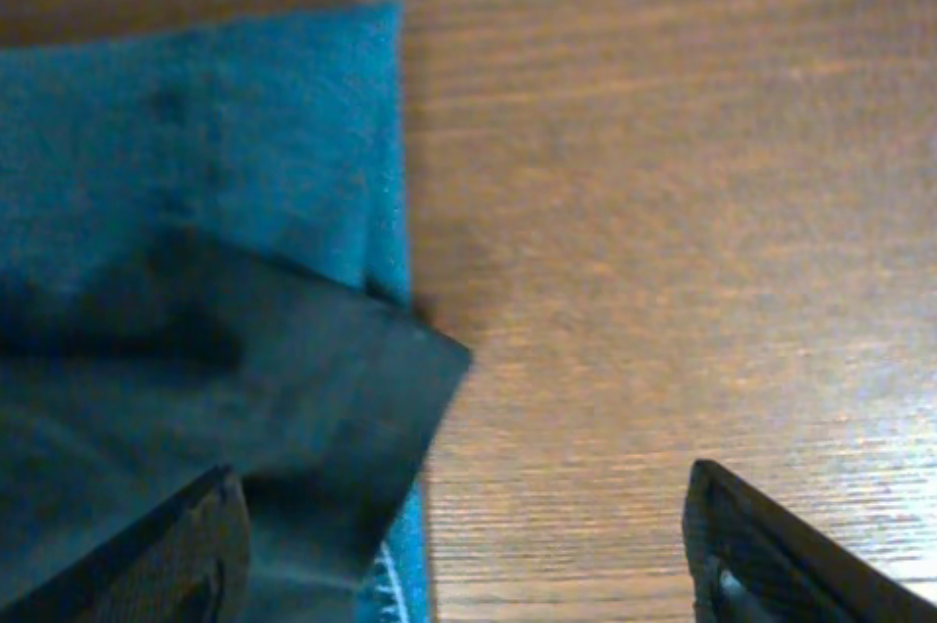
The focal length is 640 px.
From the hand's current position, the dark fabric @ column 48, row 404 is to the left.
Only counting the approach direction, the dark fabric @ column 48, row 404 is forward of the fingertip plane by 51 millimeters.
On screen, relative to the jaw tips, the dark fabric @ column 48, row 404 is higher.
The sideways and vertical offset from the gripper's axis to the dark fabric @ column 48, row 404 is 100 millimeters to the left and 23 millimeters down.
